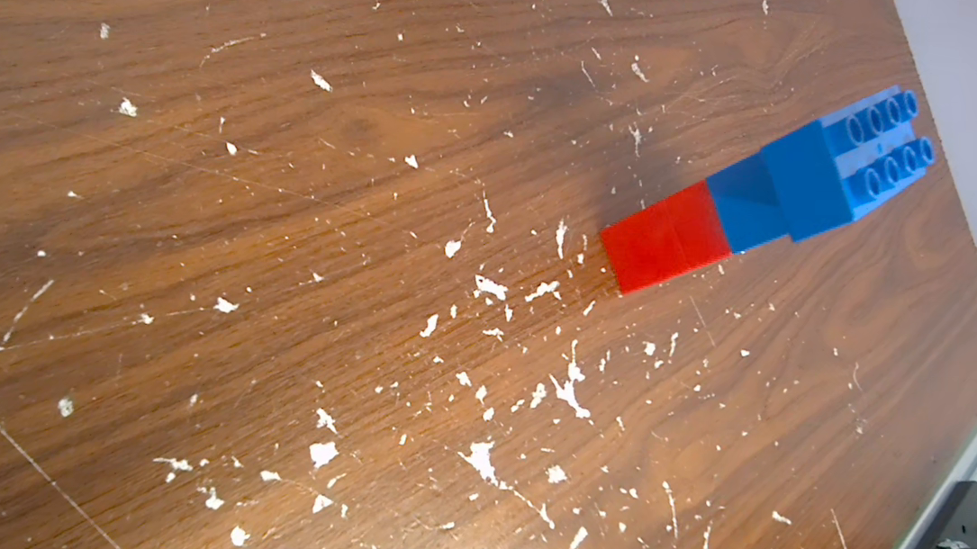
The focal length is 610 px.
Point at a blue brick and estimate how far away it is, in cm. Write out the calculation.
Location: (745, 193)
Opposite edges: (733, 164), (761, 244)
Size in the image = √((761 - 733)² + (244 - 164)²) = 85 px
True size ≈ 3.2 cm
Distance from the camera = focal length × true size / size in the image = 610 × 3.2 / 85 = 23.0 cm
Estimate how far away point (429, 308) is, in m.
0.244
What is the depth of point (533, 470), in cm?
25.9
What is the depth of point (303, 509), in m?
0.205
